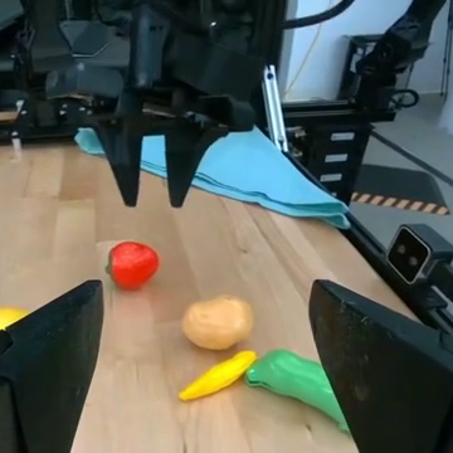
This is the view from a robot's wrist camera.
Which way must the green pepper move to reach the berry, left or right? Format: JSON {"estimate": "left"}
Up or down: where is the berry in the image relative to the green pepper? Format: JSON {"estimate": "up"}
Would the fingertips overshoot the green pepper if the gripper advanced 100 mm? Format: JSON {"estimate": false}
